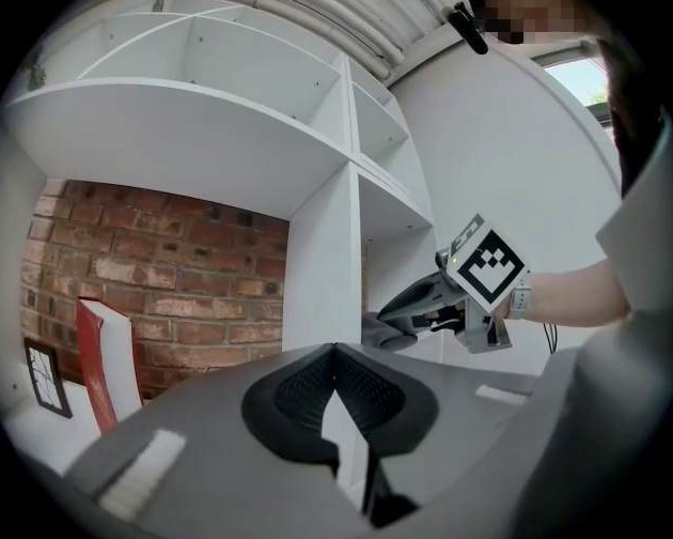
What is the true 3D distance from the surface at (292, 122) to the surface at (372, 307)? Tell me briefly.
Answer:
Close to 48.4 cm.
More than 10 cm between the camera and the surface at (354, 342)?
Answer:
Yes
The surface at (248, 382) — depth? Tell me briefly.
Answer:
Maybe 5.6 cm.
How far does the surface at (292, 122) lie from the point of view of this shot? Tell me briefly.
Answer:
14.5 cm, roughly.
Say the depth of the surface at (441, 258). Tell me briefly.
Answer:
About 18.3 cm from the camera.
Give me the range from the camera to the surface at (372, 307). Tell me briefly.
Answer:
It's roughly 49.5 cm from the lens.
